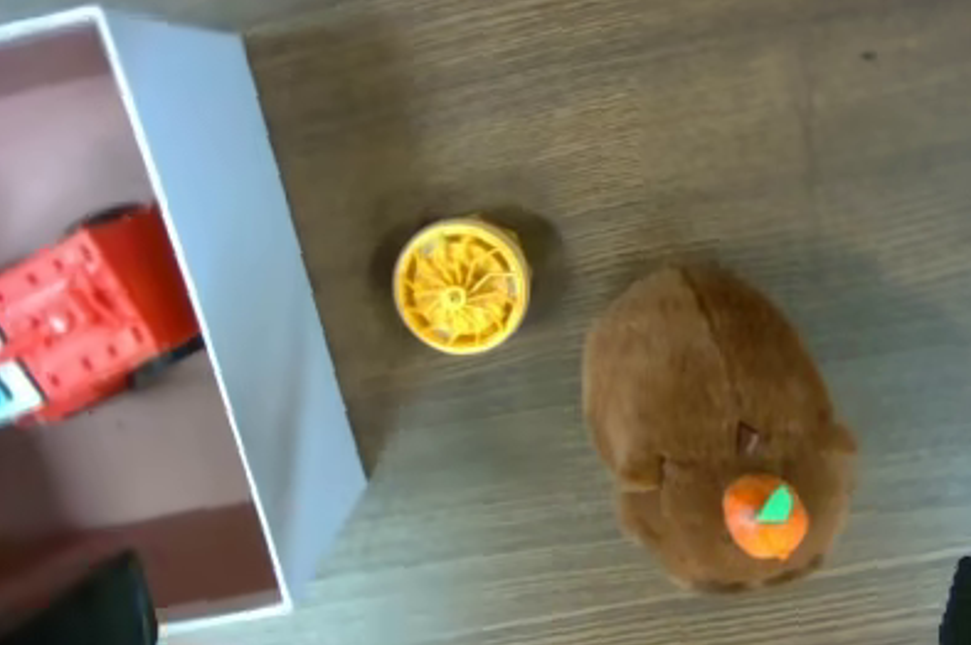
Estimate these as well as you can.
With image x growing to the right, if the target is the brown plush and the gripper is at the yellow disc, is the error (target x minus gripper x) positive or negative?
=> positive
To bring the yellow disc into the middle of the view after focusing on the brown plush, should I tell the operator to pan left or right?
=> left
